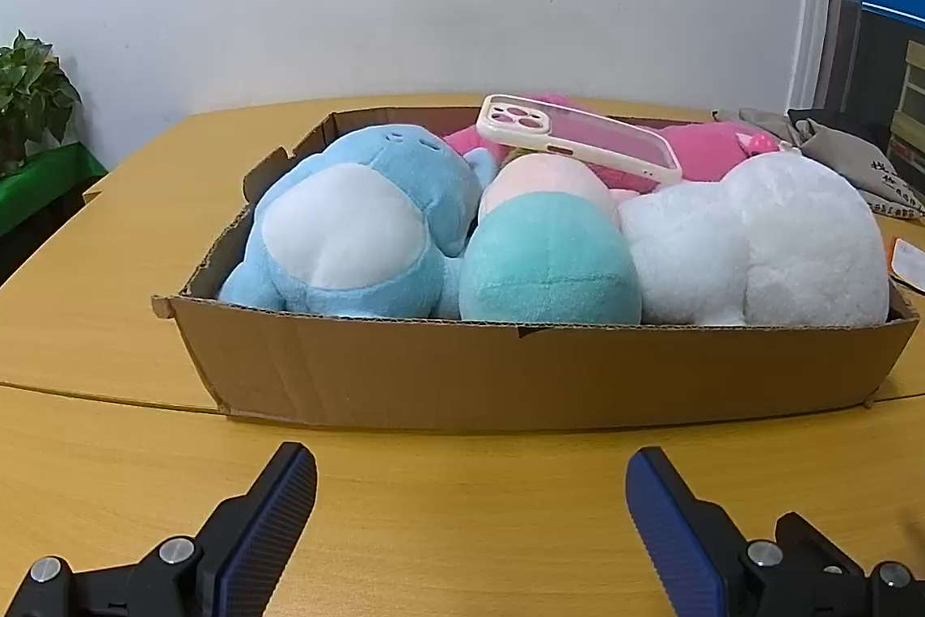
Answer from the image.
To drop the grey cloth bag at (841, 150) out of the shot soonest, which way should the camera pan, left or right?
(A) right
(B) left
(B)
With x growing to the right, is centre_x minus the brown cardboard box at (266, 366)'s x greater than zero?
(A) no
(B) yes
(B)
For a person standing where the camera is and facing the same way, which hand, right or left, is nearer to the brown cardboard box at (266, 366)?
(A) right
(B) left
(B)
